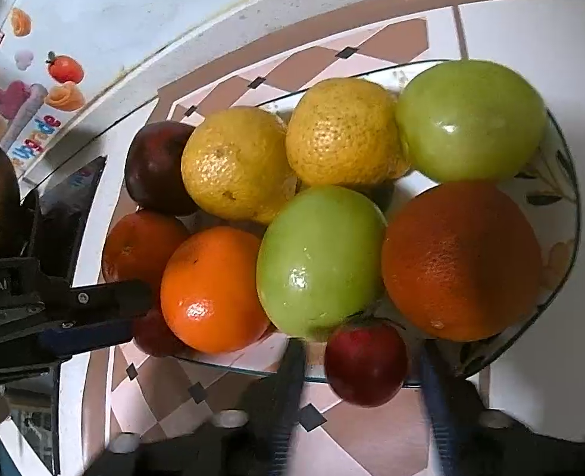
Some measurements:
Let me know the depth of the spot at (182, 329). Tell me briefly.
I'd estimate 16.1 centimeters.

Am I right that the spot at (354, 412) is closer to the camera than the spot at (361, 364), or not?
no

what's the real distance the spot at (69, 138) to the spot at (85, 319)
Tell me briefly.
That's roughly 48.8 centimeters.

